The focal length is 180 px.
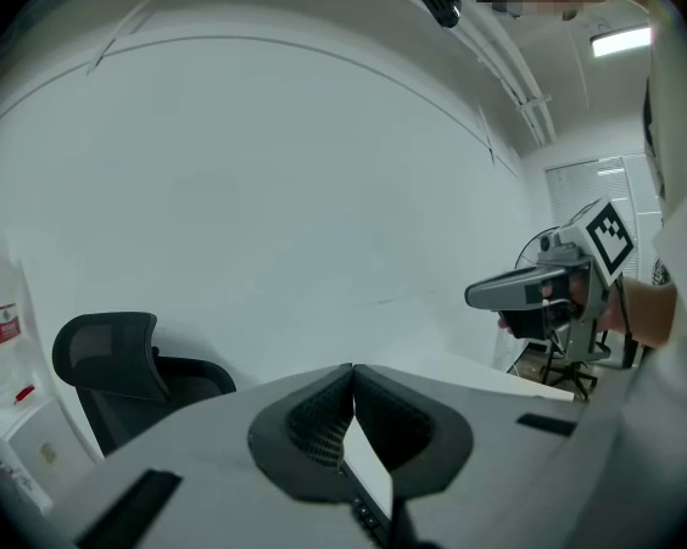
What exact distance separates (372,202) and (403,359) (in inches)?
25.22

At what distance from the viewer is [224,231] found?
1.442ft

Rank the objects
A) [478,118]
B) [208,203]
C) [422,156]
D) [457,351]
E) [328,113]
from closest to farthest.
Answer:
[208,203], [328,113], [422,156], [457,351], [478,118]

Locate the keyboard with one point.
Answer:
(367, 515)

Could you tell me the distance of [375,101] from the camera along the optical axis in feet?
2.037

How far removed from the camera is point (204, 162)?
1.304 ft

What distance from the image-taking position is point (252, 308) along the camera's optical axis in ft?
1.564

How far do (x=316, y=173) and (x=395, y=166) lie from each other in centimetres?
35.0

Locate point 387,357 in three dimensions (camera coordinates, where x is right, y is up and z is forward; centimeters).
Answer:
(17.2, -32.6, 67.2)

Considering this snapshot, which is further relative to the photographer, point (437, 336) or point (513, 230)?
point (513, 230)

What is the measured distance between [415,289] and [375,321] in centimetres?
23.0

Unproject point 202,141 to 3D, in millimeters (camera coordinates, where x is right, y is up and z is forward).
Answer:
(-411, 380, 387)

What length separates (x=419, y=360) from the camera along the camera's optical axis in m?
0.747

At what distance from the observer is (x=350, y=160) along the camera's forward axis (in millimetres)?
586

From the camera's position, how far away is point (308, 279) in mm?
543

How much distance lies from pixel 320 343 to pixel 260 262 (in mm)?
308

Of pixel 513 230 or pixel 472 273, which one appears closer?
pixel 472 273

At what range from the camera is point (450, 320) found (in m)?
0.838
